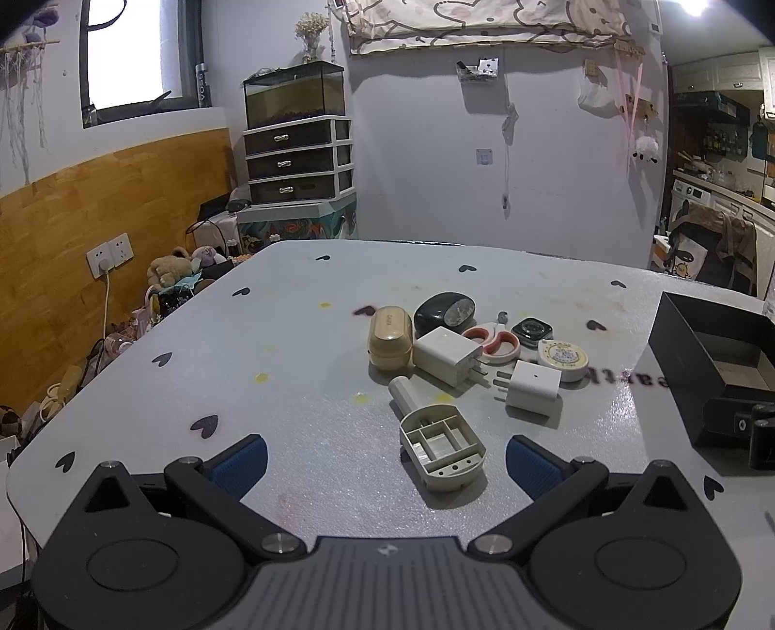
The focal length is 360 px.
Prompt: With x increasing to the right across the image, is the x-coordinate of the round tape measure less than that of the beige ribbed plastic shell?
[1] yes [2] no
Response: [2] no

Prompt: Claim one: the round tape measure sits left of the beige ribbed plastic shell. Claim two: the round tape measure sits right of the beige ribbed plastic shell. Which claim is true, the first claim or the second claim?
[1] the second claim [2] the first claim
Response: [1] the second claim

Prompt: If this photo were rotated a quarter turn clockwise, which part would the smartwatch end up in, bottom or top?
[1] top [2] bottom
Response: [2] bottom

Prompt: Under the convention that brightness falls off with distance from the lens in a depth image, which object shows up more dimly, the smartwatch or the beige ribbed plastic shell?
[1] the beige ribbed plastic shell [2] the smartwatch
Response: [2] the smartwatch

